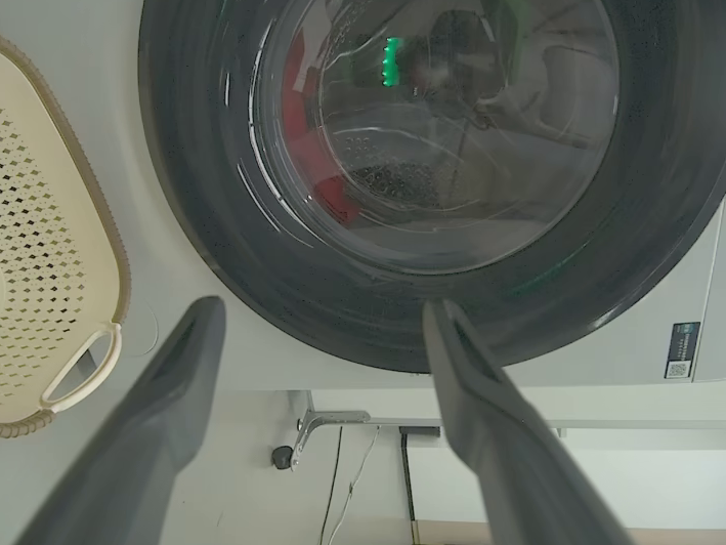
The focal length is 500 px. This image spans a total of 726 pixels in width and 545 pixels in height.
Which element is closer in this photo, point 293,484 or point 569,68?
point 569,68

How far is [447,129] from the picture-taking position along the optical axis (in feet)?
1.58

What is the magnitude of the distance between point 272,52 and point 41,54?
21.8 cm

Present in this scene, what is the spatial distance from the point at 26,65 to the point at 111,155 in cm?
10.8

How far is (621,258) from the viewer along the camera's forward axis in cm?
43.0

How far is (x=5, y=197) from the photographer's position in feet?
1.53

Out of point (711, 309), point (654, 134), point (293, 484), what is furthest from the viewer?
point (293, 484)

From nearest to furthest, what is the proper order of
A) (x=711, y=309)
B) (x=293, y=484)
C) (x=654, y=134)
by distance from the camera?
(x=654, y=134), (x=711, y=309), (x=293, y=484)

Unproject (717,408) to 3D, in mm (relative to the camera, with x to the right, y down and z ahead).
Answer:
(779, 299, 1127)

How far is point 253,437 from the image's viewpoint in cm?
119.1

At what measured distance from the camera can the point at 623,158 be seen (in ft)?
1.37

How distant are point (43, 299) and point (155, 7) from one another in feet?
1.04

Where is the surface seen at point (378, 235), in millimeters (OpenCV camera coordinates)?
(16, -37, 507)

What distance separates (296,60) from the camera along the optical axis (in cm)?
46.6

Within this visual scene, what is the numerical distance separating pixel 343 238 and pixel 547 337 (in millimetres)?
212

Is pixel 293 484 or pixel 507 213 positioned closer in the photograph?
pixel 507 213

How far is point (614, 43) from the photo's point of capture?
40.6 cm

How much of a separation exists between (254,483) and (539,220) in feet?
3.22

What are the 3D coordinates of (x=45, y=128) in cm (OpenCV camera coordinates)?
(-28.6, -13.0, 43.1)

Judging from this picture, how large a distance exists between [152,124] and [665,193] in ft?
1.40

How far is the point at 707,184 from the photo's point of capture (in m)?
0.39

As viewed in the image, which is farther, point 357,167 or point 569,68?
point 357,167

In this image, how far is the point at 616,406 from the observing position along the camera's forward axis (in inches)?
47.57
